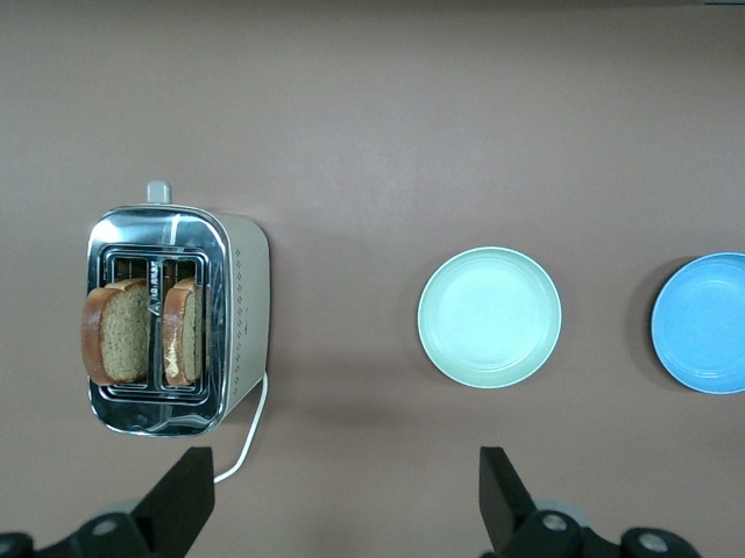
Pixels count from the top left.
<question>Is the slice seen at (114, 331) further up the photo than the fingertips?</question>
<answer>yes</answer>
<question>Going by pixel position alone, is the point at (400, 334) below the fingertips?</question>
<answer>no</answer>
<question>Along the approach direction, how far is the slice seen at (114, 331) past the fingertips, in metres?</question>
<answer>approximately 0.283 m</answer>
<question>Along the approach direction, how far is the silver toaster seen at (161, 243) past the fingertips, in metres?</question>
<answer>approximately 0.307 m</answer>
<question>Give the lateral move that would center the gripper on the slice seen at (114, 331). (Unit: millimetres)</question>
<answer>251 mm to the left</answer>
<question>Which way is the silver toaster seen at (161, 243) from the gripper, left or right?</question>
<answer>left</answer>
